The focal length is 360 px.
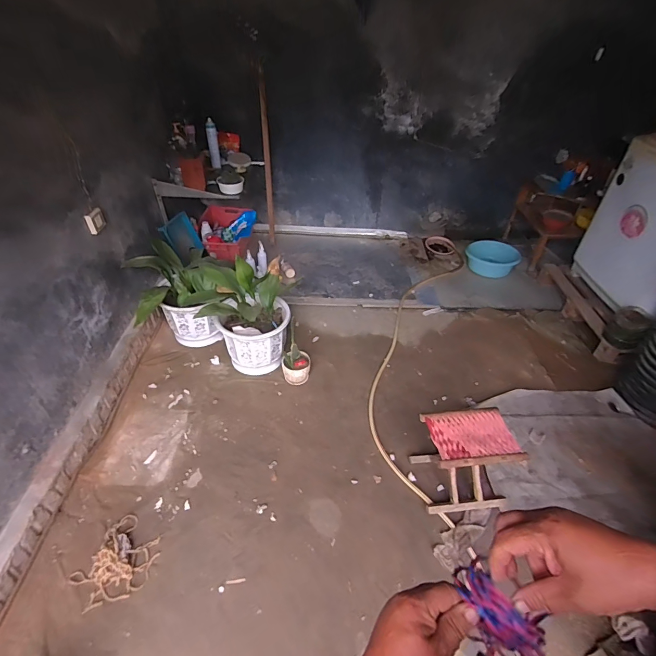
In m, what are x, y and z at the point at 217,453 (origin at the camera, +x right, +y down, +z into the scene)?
(-0.480, 0.546, 1.582)

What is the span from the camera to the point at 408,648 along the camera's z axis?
33.7 cm

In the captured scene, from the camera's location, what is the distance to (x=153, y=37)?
194.1 cm

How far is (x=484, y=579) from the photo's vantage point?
1.195ft

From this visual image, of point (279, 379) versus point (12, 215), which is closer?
point (12, 215)

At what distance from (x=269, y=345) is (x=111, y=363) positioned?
748 millimetres

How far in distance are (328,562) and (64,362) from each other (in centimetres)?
123.3

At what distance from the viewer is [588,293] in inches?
85.19

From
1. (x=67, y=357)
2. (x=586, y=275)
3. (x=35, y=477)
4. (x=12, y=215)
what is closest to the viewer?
(x=12, y=215)

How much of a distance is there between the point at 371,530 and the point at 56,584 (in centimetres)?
108.1

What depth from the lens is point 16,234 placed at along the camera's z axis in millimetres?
1172

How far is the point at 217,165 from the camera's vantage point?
2.386 m

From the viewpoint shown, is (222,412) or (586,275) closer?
(222,412)

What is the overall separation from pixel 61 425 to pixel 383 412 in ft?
4.406

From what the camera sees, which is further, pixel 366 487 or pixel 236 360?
pixel 236 360

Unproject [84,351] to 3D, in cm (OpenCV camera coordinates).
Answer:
(-103.6, 9.8, 154.8)

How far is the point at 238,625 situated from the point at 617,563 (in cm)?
122.9

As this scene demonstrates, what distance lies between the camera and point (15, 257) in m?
1.178

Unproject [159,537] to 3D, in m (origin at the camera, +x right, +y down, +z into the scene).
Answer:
(-0.616, 0.764, 1.329)

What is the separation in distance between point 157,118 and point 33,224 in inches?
49.10

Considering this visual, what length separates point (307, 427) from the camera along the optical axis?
65.89 inches

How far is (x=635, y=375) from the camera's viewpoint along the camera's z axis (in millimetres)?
1589

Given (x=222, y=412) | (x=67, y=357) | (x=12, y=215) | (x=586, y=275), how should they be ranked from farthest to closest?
(x=586, y=275), (x=222, y=412), (x=67, y=357), (x=12, y=215)
